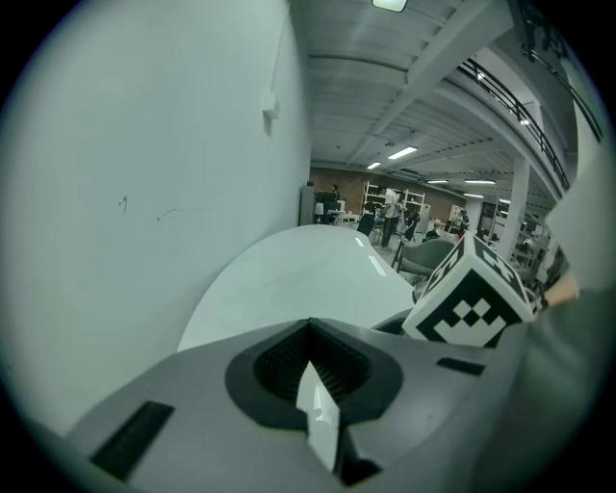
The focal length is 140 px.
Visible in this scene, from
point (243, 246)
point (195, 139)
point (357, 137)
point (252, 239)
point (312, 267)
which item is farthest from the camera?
point (357, 137)

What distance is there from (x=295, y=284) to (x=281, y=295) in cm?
5.2

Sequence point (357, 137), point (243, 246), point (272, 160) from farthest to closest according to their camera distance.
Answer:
1. point (357, 137)
2. point (272, 160)
3. point (243, 246)

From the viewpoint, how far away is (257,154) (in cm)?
48.6

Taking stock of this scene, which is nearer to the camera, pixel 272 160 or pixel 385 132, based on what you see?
pixel 272 160

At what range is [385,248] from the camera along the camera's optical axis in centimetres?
361.9

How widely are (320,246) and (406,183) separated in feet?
16.346

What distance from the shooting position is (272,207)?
0.763m

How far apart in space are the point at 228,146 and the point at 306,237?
1.689ft

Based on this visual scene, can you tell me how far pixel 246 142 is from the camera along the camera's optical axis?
0.399 meters

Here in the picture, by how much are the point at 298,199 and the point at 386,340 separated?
1.604m

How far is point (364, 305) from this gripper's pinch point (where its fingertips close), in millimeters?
246

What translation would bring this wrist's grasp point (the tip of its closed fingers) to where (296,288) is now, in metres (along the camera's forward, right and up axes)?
(0.239, -0.030, -0.042)

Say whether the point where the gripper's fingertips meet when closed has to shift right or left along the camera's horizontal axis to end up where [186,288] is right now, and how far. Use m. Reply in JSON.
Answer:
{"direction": "left", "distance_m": 0.261}

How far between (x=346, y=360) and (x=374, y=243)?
4240mm

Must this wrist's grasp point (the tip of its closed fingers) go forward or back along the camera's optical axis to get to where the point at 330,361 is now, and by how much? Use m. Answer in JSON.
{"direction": "back", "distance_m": 0.037}

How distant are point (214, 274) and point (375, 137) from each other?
3.851 meters

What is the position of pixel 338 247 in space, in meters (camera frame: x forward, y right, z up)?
(0.635, 0.144, 0.006)

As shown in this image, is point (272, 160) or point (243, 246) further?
point (272, 160)

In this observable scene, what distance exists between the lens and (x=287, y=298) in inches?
12.20

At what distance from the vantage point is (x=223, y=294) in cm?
29.6

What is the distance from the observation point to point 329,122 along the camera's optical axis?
2505 millimetres

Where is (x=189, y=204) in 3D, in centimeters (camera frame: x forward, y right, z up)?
(24.3, -23.7, 9.1)

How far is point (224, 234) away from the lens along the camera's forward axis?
0.382 meters

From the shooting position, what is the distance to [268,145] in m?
0.559

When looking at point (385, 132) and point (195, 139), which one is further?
point (385, 132)

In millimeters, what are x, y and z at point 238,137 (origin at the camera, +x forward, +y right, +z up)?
(348, -201, 334)
